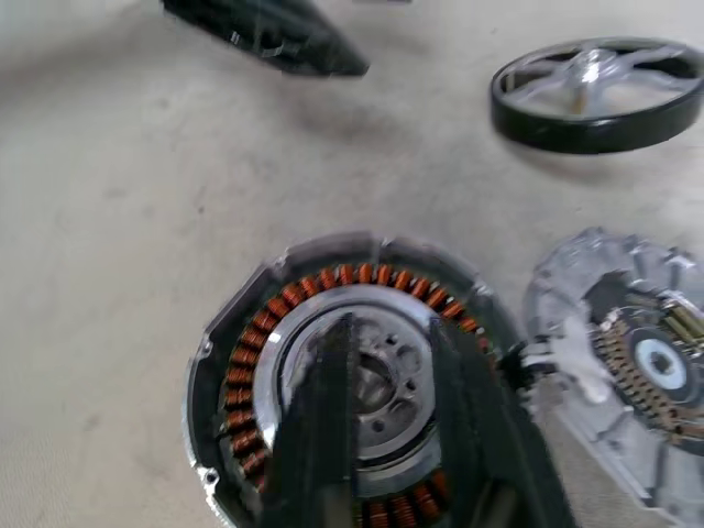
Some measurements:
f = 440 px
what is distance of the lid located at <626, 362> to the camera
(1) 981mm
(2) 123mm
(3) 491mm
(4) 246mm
2
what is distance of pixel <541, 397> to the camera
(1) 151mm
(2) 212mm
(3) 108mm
3
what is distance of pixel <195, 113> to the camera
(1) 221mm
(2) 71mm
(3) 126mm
1
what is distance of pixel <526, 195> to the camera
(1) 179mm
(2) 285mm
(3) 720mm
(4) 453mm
1
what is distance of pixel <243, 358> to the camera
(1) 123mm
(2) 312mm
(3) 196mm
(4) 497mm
1
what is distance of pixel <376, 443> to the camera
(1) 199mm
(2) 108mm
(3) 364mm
2
